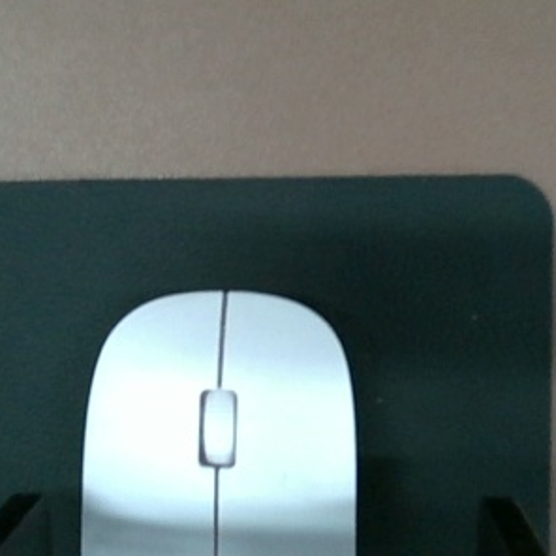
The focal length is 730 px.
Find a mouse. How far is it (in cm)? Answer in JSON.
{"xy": [218, 432], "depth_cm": 15.2}
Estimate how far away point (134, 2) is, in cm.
16.8
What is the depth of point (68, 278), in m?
0.17
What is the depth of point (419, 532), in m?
0.17
